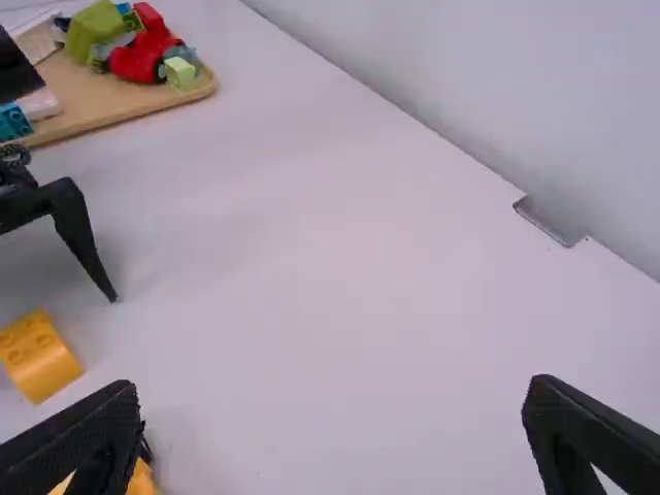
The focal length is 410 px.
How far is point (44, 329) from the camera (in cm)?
25.8
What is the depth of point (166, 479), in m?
0.227
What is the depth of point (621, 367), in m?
0.286
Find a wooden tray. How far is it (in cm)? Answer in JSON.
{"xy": [95, 100], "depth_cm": 46.0}
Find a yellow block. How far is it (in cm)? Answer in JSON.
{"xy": [39, 363], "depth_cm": 24.5}
